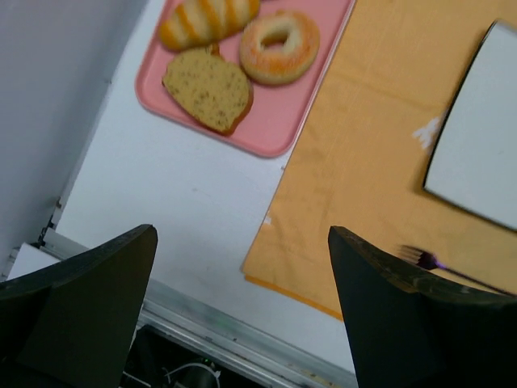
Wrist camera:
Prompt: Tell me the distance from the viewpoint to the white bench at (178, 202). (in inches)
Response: 16.6

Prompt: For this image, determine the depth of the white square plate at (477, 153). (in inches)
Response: 15.0

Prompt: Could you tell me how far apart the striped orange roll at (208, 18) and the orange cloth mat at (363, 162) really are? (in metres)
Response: 0.258

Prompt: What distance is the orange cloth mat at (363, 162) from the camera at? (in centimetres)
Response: 40.0

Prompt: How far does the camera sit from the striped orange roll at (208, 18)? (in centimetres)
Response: 37.4

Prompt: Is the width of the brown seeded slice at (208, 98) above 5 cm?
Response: Yes.

